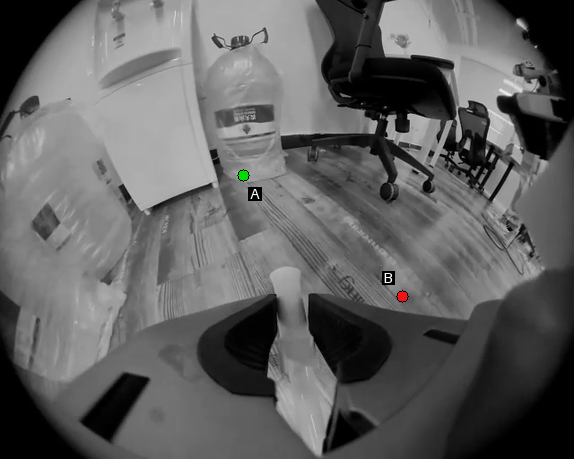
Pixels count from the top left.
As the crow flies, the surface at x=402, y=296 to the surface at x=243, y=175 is 21.7 inches.
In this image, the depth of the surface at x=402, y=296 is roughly 7.7 inches.
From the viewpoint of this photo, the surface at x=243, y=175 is 17.5 inches away.
